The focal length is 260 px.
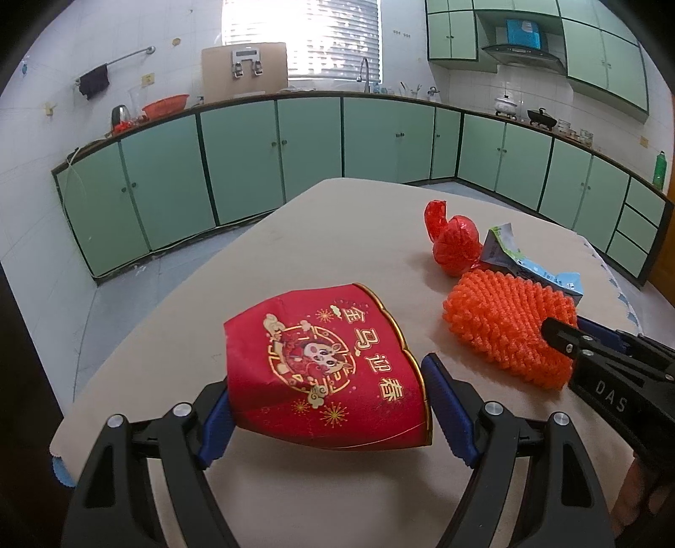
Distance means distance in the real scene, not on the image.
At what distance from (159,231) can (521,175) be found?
103.49 inches

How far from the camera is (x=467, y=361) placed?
0.155 metres

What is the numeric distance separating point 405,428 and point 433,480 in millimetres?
47

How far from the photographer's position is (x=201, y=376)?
15.1cm

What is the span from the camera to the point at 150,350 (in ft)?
0.540

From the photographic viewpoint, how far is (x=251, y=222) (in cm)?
145.8

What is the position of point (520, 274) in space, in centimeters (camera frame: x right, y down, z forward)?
(17.0, -1.2, 19.8)

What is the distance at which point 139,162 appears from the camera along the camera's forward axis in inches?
35.22

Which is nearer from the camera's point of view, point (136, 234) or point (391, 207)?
point (391, 207)

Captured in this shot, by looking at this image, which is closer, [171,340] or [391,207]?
[171,340]

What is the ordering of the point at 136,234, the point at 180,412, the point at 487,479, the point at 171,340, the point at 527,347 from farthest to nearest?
the point at 136,234, the point at 171,340, the point at 527,347, the point at 180,412, the point at 487,479

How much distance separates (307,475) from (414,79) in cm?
290.3

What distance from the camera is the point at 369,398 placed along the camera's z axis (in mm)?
93

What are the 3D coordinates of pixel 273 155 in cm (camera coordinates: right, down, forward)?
(-36.6, -74.6, 130.0)

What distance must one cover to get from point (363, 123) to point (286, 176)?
2.083 feet

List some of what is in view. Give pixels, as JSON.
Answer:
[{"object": "net", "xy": [506, 329]}]

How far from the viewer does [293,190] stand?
1.490m

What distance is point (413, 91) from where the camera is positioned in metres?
1.949
